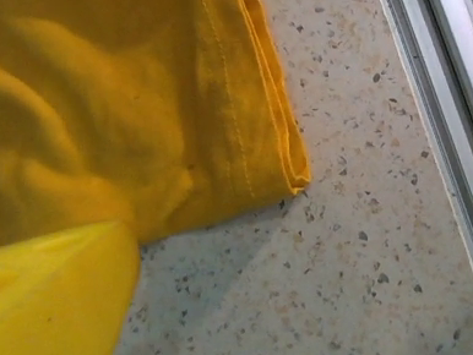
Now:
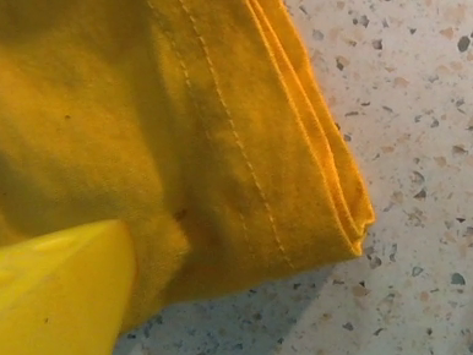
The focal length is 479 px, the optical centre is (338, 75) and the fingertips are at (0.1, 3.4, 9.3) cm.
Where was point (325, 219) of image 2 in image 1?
[275, 164]
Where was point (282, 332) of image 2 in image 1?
[242, 265]
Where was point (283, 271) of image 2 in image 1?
[247, 201]
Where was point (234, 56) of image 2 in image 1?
[240, 67]
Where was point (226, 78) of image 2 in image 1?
[233, 79]
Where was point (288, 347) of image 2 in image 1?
[245, 277]
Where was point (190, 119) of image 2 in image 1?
[208, 103]
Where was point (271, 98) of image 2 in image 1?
[256, 92]
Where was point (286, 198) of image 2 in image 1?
[255, 151]
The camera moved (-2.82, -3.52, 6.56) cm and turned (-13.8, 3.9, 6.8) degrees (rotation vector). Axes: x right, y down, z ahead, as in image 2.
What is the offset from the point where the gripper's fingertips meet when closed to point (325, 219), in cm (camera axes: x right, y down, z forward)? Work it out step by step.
Match in image 1: (275, 164)
Lens distortion: small
Without the rotation = (275, 164) rotated by (13.8, -3.9, -6.8) degrees = (247, 57)
Parallax in y = 57 − 219 = -162 px
Pixels from centre = 57 − 75 = -18 px
Depth = (focal length × move down − pixels from centre × move ahead) / parallax = (479 × (-3.52) − (-18) × 6.56) / (-162) = (-1686.08 − (-118.08)) / (-162) = -1568 / (-162) = 9.7 cm
Right of the camera = (x − centre x) × depth / focal length = (325 − 338) × 9.7 / 479 = -0.3 cm
Down from the camera = (y − centre y) × depth / focal length = (219 − 75) × 9.7 / 479 = 2.9 cm
From the fingertips = (right, down, depth) − fingertips = (-0.3, 2.9, 9.7) − (0.1, 3.4, 9.3) = (-0.4, -0.5, 0.4) cm
Between the fingers? maybe
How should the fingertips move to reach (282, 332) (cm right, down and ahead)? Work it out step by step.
Match in image 1: (242, 265)
Lens distortion: small
Without the rotation = (242, 265) rotated by (13.8, -3.9, -6.8) degrees = (230, 154)
Parallax in y = 154 − 332 = -178 px
Pixels from centre = 154 − 75 = 79 px
Depth = (focal length × move down − pixels from centre × move ahead) / parallax = (479 × (-3.52) − 79 × 6.56) / (-178) = (-1686.08 − 518.24) / (-178) = -2204.32 / (-178) = 12.4 cm
Right of the camera = (x − centre x) × depth / focal length = (282 − 338) × 12.4 / 479 = -1.4 cm
Down from the camera = (y − centre y) × depth / focal length = (332 − 75) × 12.4 / 479 = 6.7 cm
From the fingertips = (right, down, depth) − fingertips = (-1.4, 6.7, 12.4) − (0.1, 3.4, 9.3) = (-1.5, 3.3, 3.1) cm
Between the fingers? no
